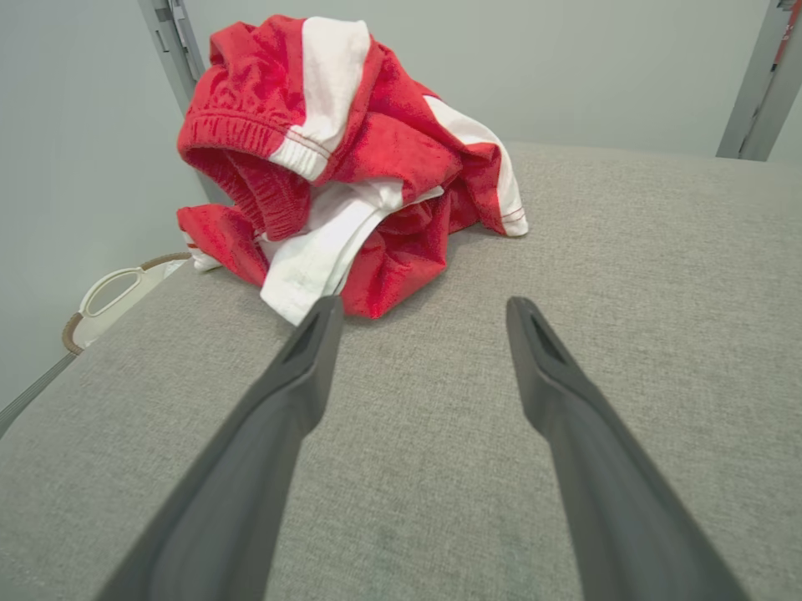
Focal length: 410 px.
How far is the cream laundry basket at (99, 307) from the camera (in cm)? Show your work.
True size ≈ 20.0 cm
Edges: (62, 340), (156, 258)
Size in the image = √((156 − 62)² + (340 − 258)²) = 125 px
Depth = focal length × true size ÷ size in the image = 410 × 20.0 ÷ 125 = 65.6 cm
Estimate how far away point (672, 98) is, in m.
0.600
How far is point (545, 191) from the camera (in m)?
0.333
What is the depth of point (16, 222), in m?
0.530
